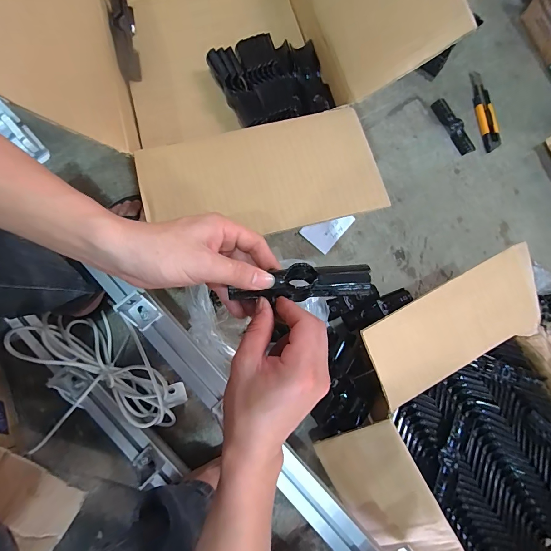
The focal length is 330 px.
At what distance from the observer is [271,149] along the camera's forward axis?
373mm

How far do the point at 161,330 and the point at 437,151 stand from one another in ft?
2.15

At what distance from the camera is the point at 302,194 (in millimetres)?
357

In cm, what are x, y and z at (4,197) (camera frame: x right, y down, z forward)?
(-19.0, -5.4, 23.0)

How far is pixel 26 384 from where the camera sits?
1.849 feet

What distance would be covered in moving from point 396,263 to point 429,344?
9.16 inches

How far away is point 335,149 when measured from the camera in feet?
1.23

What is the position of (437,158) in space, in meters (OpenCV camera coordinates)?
(0.344, -0.248, 0.696)

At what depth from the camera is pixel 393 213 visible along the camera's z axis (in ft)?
2.19

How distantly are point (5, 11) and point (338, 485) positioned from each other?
814 millimetres

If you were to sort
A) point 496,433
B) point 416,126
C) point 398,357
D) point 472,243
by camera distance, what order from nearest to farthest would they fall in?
point 398,357 < point 496,433 < point 472,243 < point 416,126

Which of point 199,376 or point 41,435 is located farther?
point 41,435

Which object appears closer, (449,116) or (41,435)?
(41,435)

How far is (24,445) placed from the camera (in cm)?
54.1

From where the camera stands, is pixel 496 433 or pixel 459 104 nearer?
pixel 496 433

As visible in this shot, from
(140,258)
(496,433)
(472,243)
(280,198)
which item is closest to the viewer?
(140,258)

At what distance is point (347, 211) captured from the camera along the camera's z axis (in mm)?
357

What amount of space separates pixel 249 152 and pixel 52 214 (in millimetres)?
210

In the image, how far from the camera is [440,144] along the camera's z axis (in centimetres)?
70.4

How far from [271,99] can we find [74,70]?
326 mm

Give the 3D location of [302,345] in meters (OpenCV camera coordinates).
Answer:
(0.020, 0.051, 0.242)

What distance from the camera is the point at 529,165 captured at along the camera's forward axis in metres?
0.70

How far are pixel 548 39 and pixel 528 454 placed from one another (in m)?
0.86
